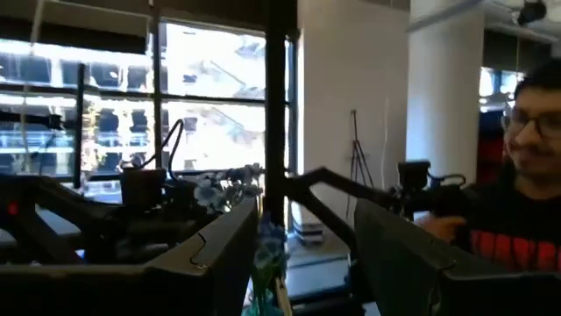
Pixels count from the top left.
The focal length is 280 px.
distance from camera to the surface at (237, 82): 3.44 m
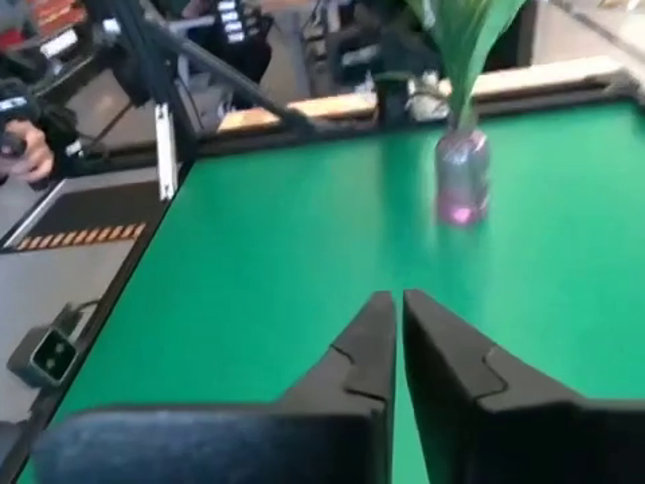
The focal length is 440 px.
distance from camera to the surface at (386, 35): 0.48 m
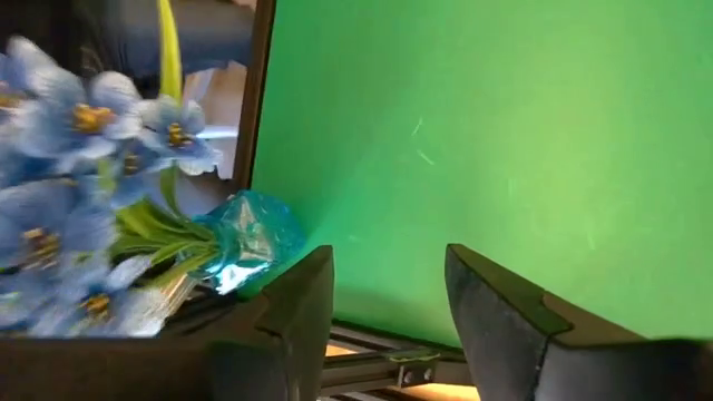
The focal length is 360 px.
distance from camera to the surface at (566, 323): 0.06 m
